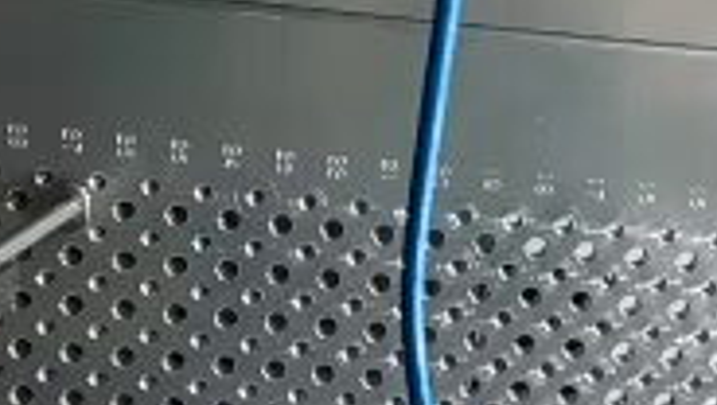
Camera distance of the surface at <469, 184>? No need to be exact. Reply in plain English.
Maybe 44 centimetres.
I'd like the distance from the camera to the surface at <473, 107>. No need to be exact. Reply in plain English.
The depth is 44 centimetres.
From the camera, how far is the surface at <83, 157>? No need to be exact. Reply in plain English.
Its depth is about 45 centimetres.
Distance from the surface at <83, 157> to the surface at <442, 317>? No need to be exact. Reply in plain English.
approx 15 centimetres
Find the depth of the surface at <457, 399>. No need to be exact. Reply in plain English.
Around 46 centimetres.
